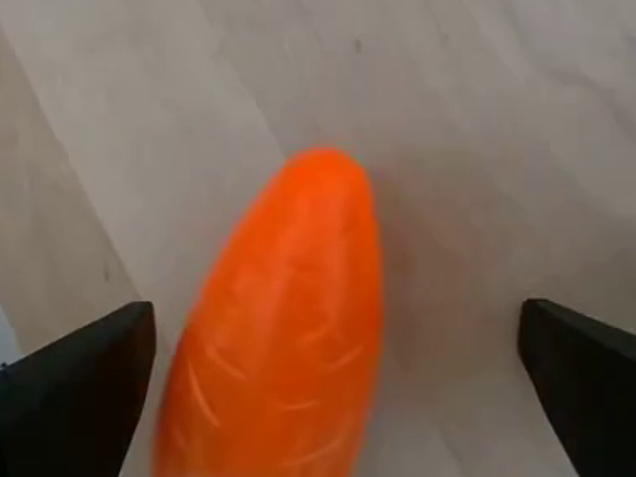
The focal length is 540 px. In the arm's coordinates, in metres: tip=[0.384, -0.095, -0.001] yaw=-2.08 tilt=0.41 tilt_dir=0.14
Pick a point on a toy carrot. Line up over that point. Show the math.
Toy carrot: pixel (273, 364)
Where the gripper would land: (337, 321)
Error right in the picture ≈ -0.007 m
Error up in the picture ≈ -0.003 m
Picture right, in the arm's axes = (cos(yaw), sin(yaw)) = (cos(-2.08), sin(-2.08)) = (-0.487, -0.873)
Picture up, in the arm's axes = (-sin(yaw), cos(yaw)) = (0.873, -0.487)
Move = error right × picture right + error up × picture up = -0.007 × (-0.487, -0.873) + (-0.003) × (0.873, -0.487) = (0.001, 0.008) m
Goal = tip + move = (0.384, -0.095) + (0.001, 0.008) = (0.385, -0.087) m
Length of the move = √(0.001² + 0.008²) = 0.008 m
Lined up before moving (within 0.02 m)? 0.008 < 0.02, so yes
